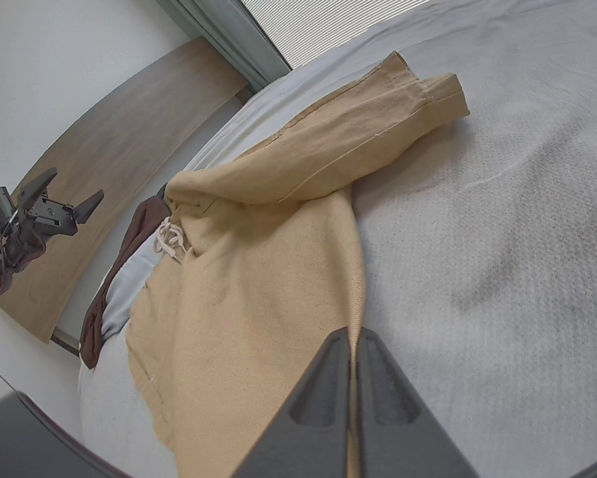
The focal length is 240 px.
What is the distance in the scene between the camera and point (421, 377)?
0.256 feet

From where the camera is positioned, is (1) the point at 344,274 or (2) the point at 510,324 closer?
(2) the point at 510,324

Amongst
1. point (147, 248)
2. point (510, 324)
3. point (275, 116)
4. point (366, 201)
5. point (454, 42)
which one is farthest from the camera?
point (275, 116)

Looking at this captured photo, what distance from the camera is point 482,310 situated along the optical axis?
0.07 meters

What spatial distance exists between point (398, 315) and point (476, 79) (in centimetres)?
19.4

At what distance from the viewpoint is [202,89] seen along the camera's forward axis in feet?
3.46

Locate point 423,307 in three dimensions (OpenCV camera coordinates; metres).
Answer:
(0.050, 0.030, 0.091)

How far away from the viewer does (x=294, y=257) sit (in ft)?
0.47

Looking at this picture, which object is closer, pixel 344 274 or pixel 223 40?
pixel 344 274

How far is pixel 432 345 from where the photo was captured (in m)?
0.08

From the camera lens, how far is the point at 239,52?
41.16 inches

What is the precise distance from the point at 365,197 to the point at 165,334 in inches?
9.43

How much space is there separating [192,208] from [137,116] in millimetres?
962

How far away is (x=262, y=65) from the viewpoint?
1.08 metres

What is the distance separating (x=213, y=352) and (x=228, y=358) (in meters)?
0.01

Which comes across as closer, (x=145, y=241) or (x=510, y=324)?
(x=510, y=324)

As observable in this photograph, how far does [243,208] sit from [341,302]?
0.439 feet

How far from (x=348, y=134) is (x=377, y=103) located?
0.03 metres

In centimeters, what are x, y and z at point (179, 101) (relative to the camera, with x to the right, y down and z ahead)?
(-58.0, -60.5, 99.5)

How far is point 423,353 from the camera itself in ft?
0.27

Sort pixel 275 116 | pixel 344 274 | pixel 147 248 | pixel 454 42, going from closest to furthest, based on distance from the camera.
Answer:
pixel 344 274 → pixel 454 42 → pixel 147 248 → pixel 275 116

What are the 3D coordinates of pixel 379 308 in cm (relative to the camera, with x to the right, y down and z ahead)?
(3.6, 3.3, 10.6)

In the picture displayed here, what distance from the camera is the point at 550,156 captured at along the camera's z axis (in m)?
0.07
